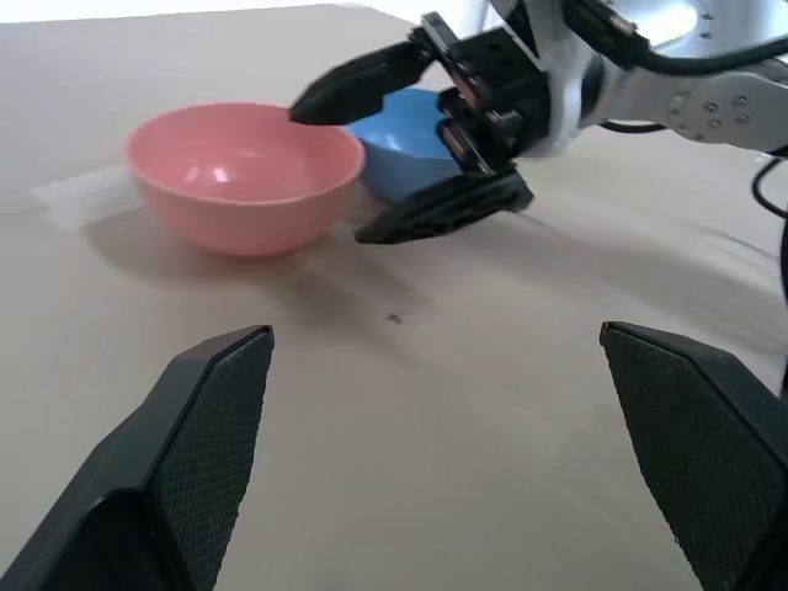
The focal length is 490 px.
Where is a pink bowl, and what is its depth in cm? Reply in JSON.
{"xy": [244, 181], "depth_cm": 32.7}
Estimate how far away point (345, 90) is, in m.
0.240
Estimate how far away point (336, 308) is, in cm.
26.9
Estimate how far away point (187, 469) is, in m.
0.064
